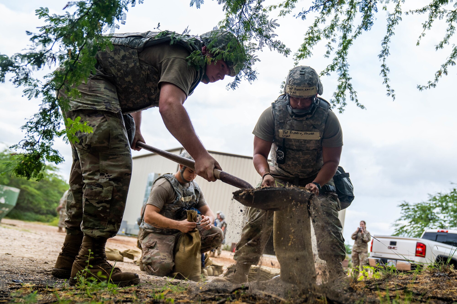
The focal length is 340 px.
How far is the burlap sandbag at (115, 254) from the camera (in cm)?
529.7
